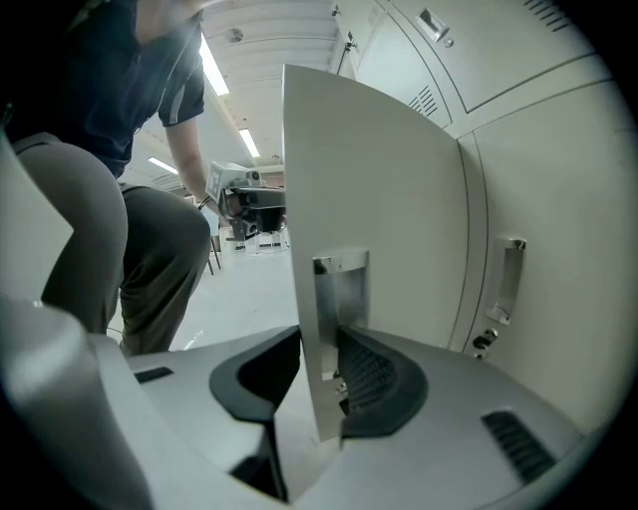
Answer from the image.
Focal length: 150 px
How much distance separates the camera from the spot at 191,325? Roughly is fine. The depth is 551 mm.
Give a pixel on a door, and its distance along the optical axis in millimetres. 379,190, 97 mm
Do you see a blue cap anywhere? nope
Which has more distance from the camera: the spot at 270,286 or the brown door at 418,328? I can't spot any brown door.
